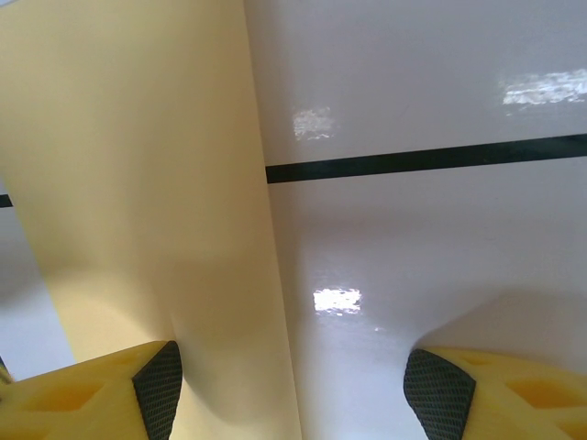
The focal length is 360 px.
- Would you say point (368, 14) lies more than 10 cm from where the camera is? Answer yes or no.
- no
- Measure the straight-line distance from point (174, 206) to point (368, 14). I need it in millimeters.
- 54 mm
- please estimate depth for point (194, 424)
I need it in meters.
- 0.106 m
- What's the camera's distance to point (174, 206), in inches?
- 3.1 in
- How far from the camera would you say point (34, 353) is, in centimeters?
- 12.6 cm
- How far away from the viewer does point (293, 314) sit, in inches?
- 3.4 in
